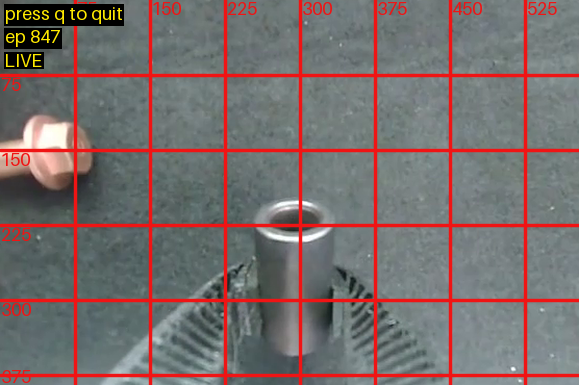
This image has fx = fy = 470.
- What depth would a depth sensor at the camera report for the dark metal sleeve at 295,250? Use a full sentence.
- The picture puts the dark metal sleeve at 295,250 at a depth of 10.7 cm.
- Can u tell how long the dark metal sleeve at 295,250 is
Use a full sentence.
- Based on the photo, the length of the dark metal sleeve at 295,250 is estimated at 3.9 cm.
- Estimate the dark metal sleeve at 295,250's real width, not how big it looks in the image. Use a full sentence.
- To fit around the dark metal sleeve at 295,250, the fingers should spread 1.8 cm.
